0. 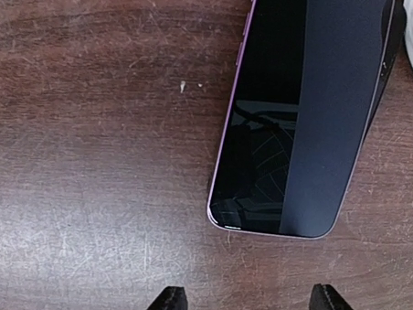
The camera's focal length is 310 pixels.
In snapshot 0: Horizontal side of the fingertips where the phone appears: right
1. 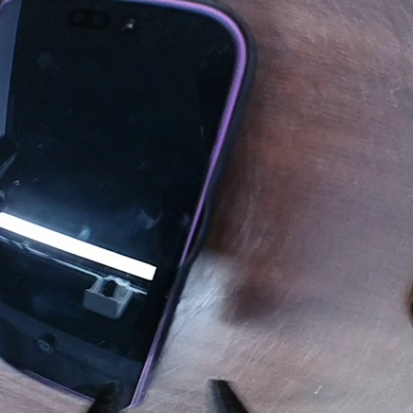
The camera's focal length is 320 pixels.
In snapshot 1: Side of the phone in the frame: left.
